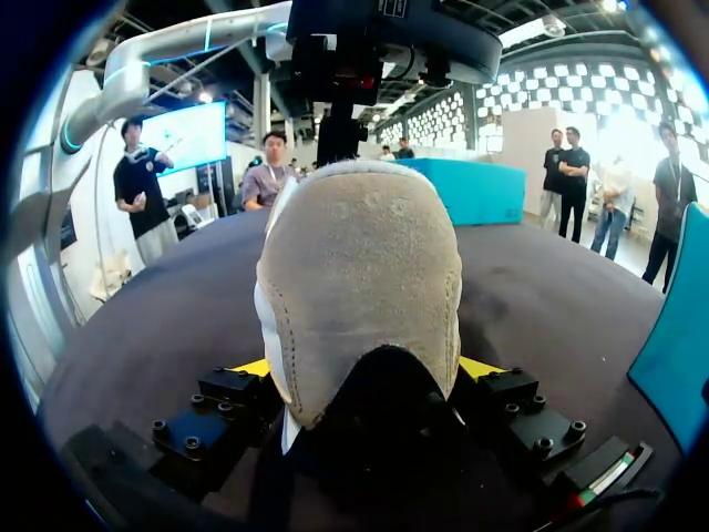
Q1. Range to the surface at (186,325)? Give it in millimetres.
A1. Its depth is about 181 mm.

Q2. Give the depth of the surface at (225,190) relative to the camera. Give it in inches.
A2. It's roughly 157.5 in from the lens.

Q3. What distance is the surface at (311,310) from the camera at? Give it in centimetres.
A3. 6.7 cm.

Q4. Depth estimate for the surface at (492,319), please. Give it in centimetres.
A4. Somewhere near 17.9 cm.

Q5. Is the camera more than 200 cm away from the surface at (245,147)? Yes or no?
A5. Yes.

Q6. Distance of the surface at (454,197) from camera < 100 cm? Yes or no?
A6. Yes.

